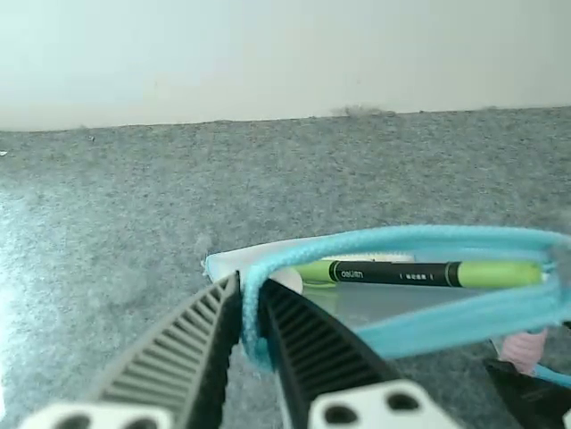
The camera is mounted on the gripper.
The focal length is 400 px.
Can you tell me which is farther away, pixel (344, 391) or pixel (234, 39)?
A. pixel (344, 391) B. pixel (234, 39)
B
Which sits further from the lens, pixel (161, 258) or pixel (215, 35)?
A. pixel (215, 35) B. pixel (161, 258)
A
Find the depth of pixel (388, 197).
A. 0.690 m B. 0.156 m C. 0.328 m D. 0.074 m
C
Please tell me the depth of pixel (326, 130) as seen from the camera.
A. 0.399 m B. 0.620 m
A
